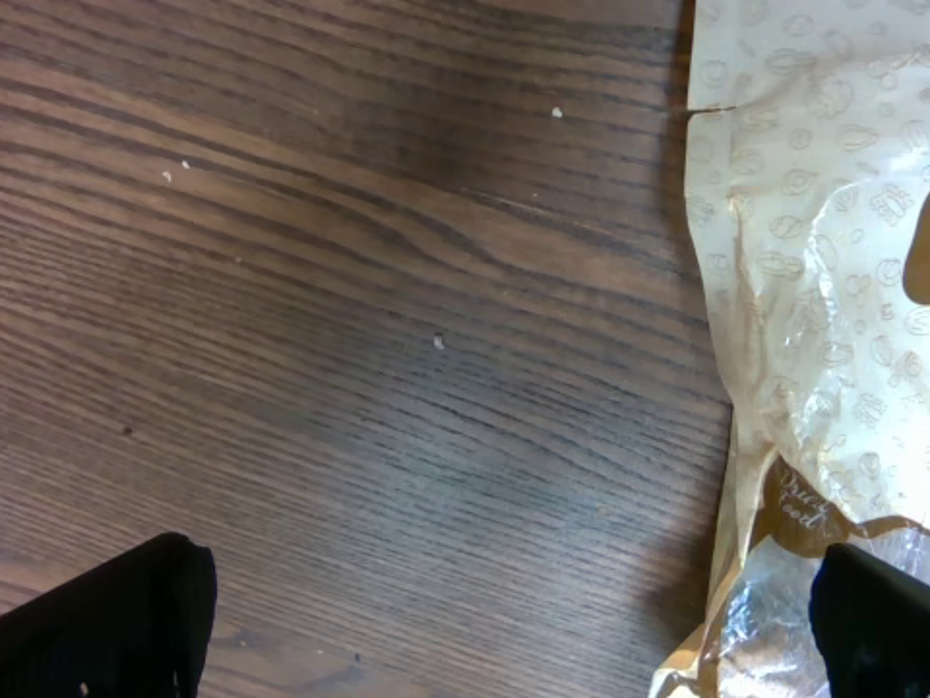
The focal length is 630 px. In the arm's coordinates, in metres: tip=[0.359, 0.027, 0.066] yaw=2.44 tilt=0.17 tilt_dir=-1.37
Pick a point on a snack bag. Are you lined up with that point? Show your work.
Snack bag: pixel (905, 167)
Going straight down, the gripper lands at: (541, 385)
Gap right in the image ≈ 0.066 m
Gap up in the image ≈ 0.057 m
Image right, in the arm's axes = (cos(yaw), sin(yaw)) = (cos(2.44), sin(2.44)) = (-0.764, 0.645)
Image up, in the arm's axes = (-sin(yaw), cos(yaw)) = (-0.645, -0.764)
Move = gap right × image right + gap up × image up = 0.066 × (-0.764, 0.645) + 0.057 × (-0.645, -0.764) = (-0.087, -0.001) m
Goal = tip + move = (0.359, 0.027) + (-0.087, -0.001) = (0.272, 0.026) m
Length of the move = √((-0.087)² + (-0.001)²) = 0.087 m
Lined up (within 0.02 m)? 0.087 ≥ 0.02, so no
